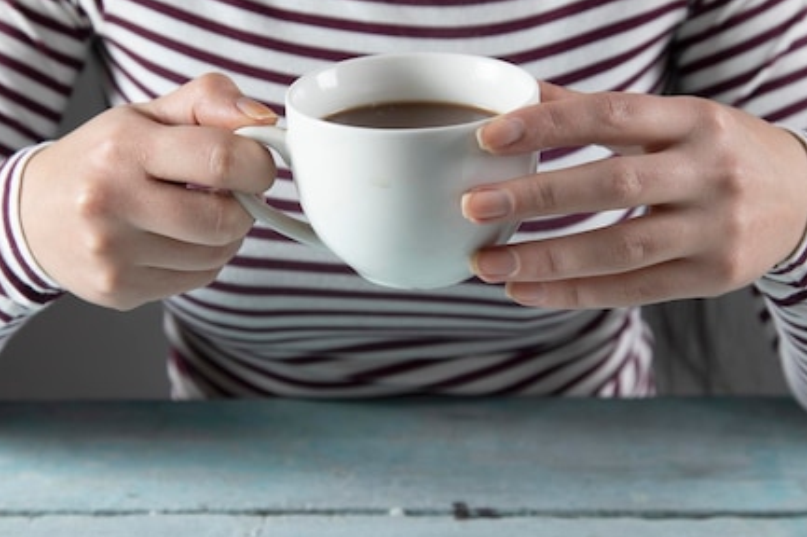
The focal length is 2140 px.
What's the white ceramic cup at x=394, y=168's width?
To fit around the white ceramic cup at x=394, y=168, the fingers should spread 9.1 cm.
